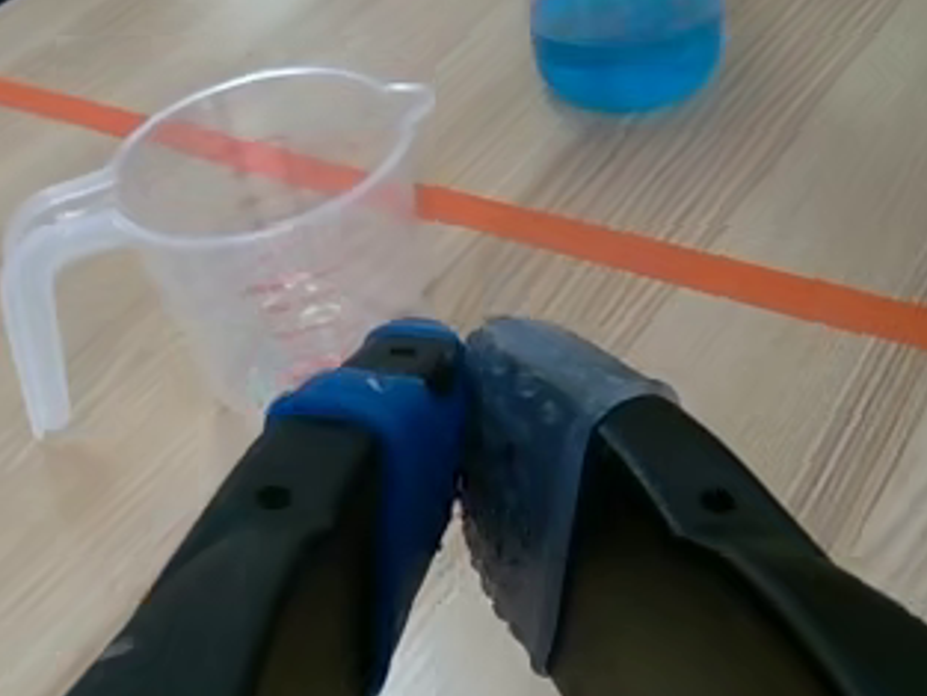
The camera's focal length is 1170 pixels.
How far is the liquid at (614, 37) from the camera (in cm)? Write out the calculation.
Real span ≈ 7.3 cm
Edge pixels: (534, 37), (721, 37)
Span in the image = 721 - 534 = 187 px
Depth = focal length · real span / span in the image = 1170 · 7.3 / 187 = 45.7 cm
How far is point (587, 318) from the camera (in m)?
0.391
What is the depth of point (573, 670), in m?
0.111
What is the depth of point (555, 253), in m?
0.420
